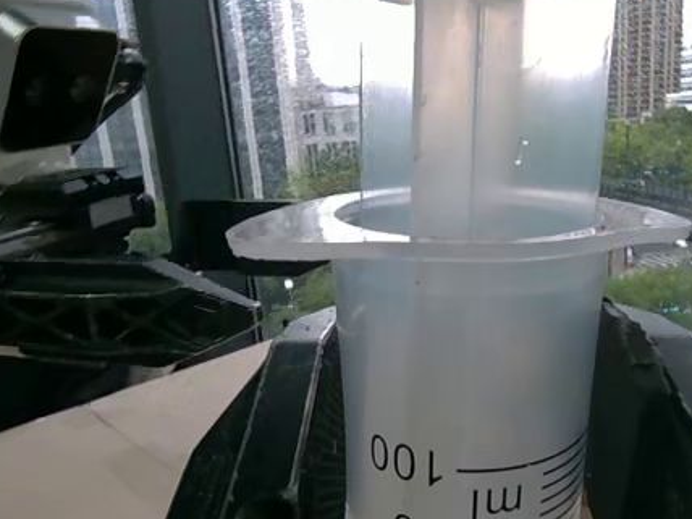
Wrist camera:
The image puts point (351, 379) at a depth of 8 cm.
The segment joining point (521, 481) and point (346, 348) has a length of 3 cm.
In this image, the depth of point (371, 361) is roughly 8 cm.
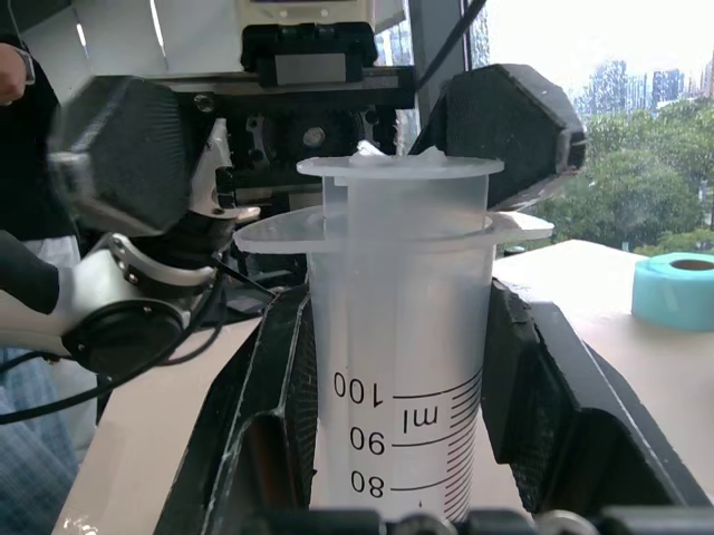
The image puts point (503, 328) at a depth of 8 cm.
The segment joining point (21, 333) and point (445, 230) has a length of 29 cm.
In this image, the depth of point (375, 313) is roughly 8 cm.
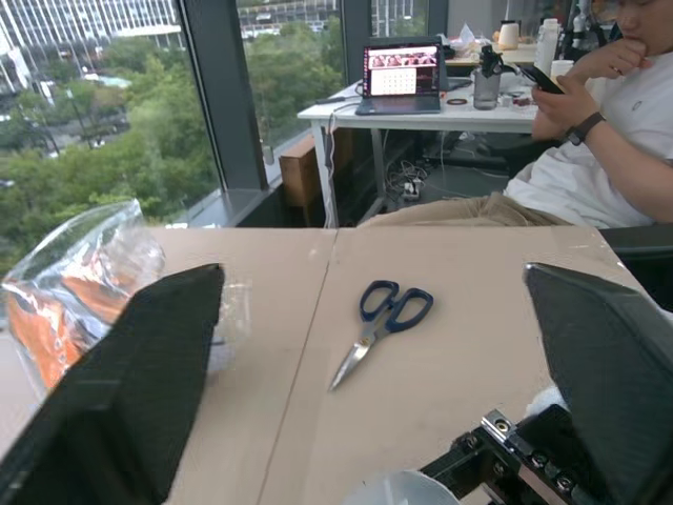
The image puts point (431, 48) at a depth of 152 cm.
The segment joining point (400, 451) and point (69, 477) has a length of 32 cm.
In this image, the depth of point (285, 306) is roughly 51 cm.
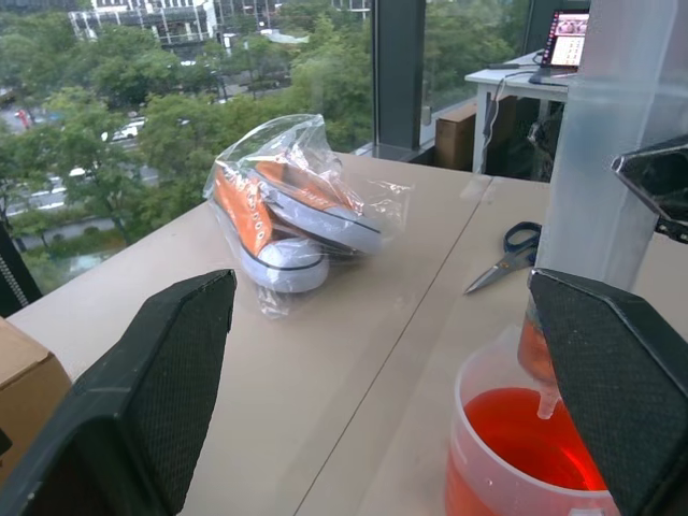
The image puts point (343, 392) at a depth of 35 cm.
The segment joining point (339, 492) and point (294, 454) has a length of 4 cm.
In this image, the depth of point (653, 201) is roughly 15 cm.
